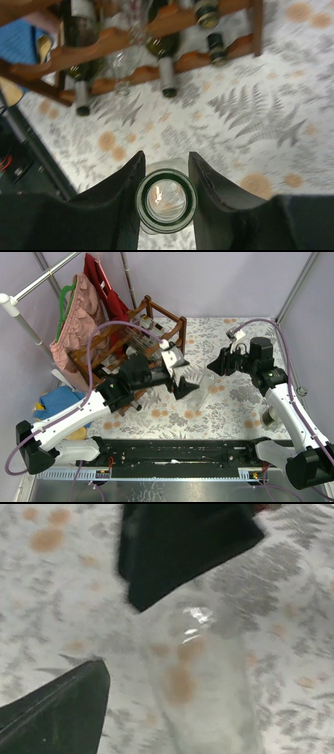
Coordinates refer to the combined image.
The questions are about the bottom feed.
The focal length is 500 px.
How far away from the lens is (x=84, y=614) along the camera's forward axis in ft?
1.887

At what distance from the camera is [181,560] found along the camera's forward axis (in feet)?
0.817

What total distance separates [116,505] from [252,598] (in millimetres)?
231

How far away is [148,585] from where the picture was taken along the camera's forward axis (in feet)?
0.839

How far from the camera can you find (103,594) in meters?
0.586

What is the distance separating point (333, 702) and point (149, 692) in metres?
0.184

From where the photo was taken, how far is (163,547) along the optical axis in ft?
0.799

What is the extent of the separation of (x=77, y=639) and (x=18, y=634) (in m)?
0.067

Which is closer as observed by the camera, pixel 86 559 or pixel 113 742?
pixel 113 742

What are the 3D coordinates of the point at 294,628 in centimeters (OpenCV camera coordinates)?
(13.9, 0.0, 52.3)

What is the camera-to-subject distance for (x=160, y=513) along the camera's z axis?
232 mm

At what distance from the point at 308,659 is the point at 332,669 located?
0.089ft

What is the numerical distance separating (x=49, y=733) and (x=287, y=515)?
0.554 m

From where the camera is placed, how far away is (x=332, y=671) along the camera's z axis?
1.604ft

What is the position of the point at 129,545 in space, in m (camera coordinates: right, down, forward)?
(-0.019, -0.046, 0.276)

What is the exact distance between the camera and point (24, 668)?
54.9 cm

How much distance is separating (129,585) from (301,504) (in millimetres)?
432

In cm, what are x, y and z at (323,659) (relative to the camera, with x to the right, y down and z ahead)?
(16.3, 3.2, 49.8)

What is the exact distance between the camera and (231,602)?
21.81 inches
